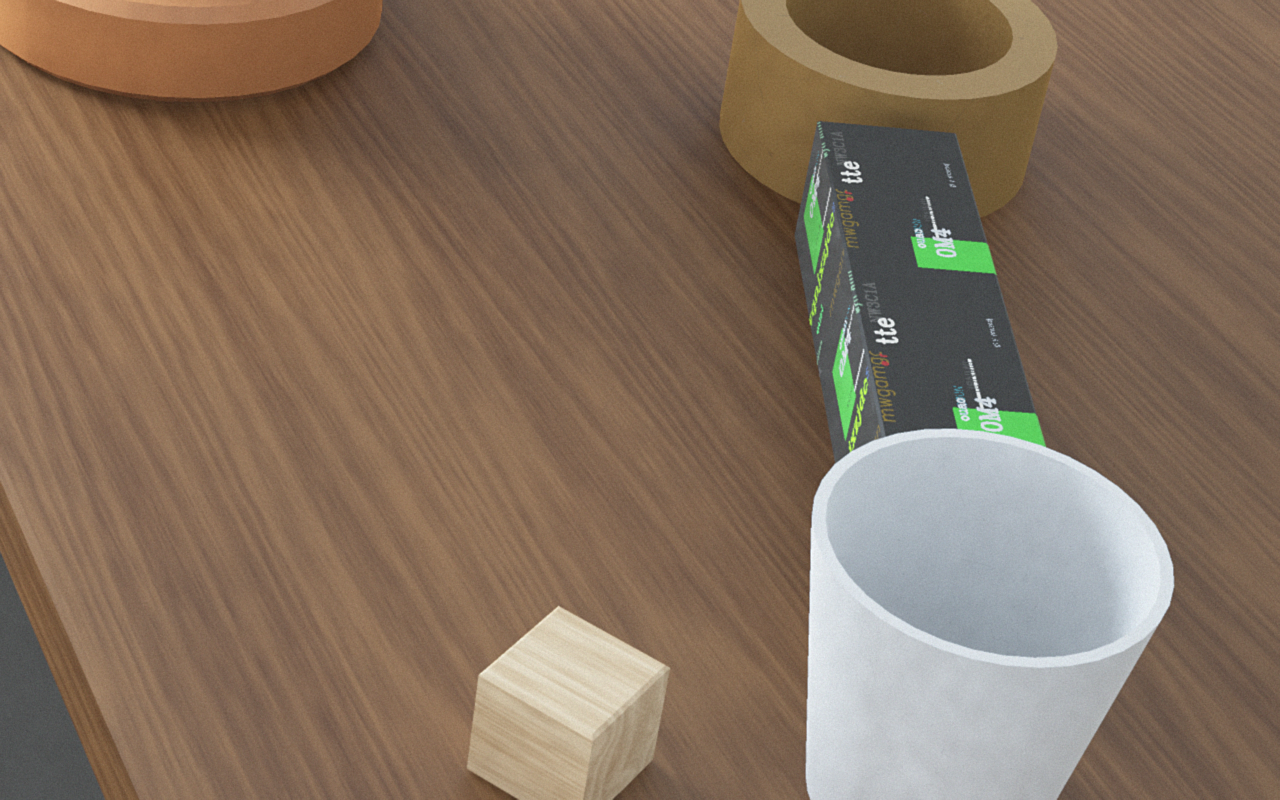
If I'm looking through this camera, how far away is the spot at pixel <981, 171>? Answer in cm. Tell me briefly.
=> Roughly 81.8 centimetres.
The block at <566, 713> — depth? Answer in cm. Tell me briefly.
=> Approximately 57.3 centimetres.
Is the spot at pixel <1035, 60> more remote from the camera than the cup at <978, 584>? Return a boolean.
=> true
